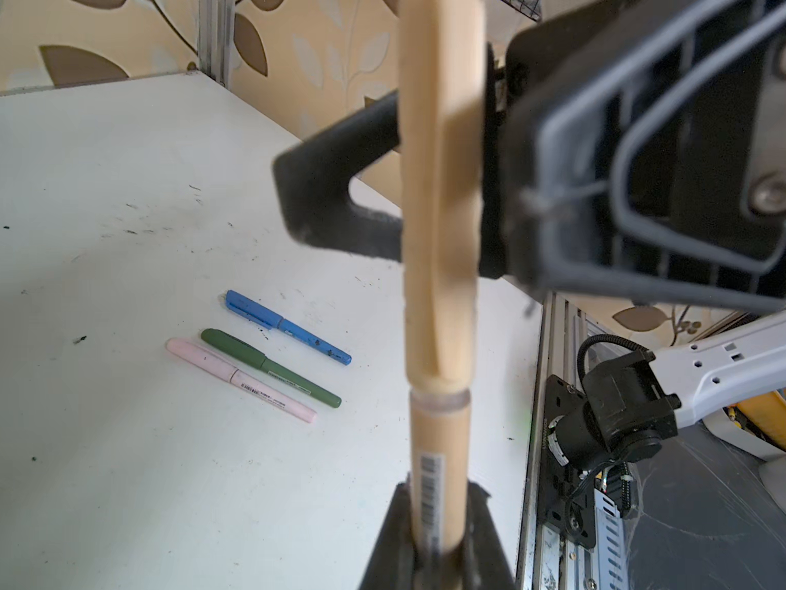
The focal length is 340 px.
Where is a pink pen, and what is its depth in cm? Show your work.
Pixel: (181, 347)
Opposite edges: (168, 340), (314, 417)
Size in pixels = √((314 − 168)² + (417 − 340)²) = 165 px
Physical size ≈ 14.0 cm
Depth = focal length × physical size / size in pixels = 340 × 14.0 / 165 = 28.8 cm
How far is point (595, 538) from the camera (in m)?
0.372
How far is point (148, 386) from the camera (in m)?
0.277
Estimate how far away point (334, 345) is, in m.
0.378
